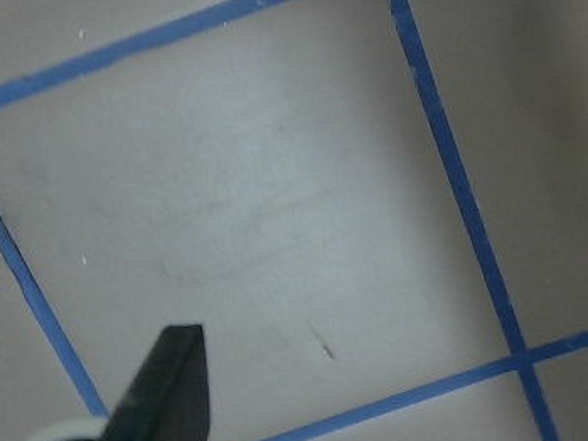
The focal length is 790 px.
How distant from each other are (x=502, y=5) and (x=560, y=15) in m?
0.029

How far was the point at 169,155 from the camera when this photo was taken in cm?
41.4

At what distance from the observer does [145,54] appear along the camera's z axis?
395 mm

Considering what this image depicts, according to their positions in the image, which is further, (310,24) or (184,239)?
(184,239)

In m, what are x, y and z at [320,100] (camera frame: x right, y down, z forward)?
(0.013, -0.061, 0.397)

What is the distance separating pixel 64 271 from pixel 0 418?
0.102 metres

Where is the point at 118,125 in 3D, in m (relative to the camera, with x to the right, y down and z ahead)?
(-0.088, -0.049, 0.410)

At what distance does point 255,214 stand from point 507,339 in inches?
6.21

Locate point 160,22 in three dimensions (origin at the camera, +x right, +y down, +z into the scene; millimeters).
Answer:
(-65, -97, 389)

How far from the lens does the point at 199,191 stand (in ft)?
1.379

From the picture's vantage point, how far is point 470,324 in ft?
1.437

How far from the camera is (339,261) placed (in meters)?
0.429

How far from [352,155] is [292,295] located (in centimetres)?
8.6

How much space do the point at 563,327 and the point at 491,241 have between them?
0.068 meters

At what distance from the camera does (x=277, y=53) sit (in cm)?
39.0

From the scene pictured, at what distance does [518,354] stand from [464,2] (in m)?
0.201

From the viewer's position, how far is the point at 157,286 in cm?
44.2

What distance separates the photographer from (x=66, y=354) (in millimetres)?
461

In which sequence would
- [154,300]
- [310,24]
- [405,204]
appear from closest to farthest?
[310,24]
[405,204]
[154,300]

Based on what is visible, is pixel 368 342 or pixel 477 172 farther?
pixel 368 342

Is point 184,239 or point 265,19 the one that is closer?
point 265,19

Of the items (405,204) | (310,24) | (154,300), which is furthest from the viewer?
(154,300)

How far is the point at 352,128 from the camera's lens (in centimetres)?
40.1
